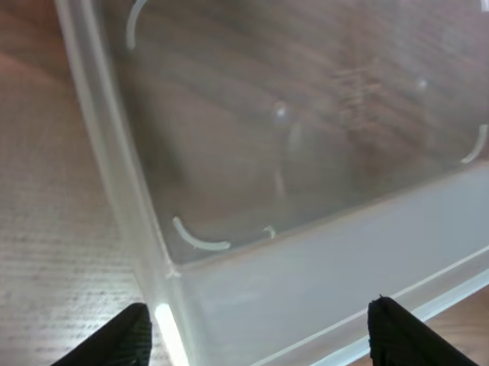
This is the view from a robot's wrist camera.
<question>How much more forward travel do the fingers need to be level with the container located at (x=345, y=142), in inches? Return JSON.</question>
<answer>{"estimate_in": 6.4}</answer>
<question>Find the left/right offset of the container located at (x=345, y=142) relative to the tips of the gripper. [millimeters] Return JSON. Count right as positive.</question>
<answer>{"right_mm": 51}</answer>
